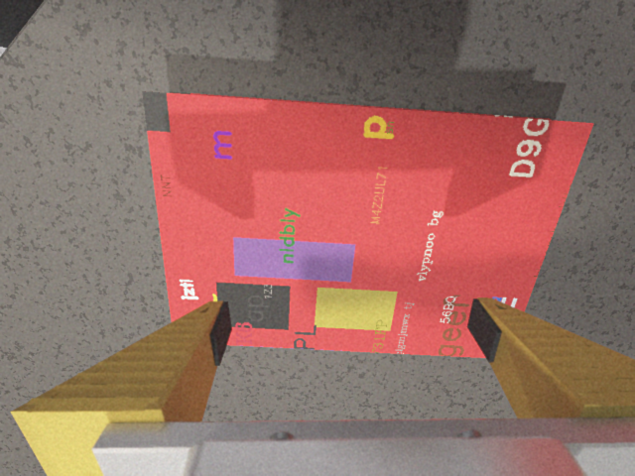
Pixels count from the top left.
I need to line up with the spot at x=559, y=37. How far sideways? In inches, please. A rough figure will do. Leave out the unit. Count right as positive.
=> +4
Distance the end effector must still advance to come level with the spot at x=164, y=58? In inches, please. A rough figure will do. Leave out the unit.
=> 3
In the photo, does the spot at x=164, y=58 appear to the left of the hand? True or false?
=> True
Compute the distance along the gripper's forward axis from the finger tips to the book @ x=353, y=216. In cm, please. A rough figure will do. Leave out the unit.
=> 4
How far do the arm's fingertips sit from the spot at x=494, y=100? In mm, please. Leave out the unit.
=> 118
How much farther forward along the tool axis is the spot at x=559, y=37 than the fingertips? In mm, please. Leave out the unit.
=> 74
